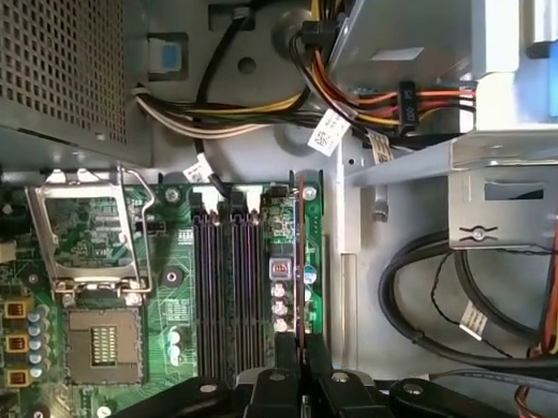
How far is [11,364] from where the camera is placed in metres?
0.222

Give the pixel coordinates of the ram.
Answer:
(299,258)

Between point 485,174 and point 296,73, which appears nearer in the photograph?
point 485,174

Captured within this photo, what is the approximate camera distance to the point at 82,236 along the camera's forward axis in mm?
223

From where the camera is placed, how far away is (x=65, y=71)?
137 millimetres

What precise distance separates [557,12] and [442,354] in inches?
7.49

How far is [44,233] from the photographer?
8.11 inches

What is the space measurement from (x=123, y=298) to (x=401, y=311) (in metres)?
0.154

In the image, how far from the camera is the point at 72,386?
0.733 ft

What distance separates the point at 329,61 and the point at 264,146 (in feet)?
0.216

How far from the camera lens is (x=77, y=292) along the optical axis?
8.66 inches

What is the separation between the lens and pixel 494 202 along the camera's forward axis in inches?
7.26

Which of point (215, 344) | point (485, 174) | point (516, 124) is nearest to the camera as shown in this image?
point (516, 124)

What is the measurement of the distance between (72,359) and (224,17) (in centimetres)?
20.2

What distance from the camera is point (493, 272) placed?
23.8cm

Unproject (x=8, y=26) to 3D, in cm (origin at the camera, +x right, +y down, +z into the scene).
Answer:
(-6.9, -4.6, 10.6)

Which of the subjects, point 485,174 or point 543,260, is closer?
point 485,174

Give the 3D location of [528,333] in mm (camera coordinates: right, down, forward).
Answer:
(120, 60, 203)
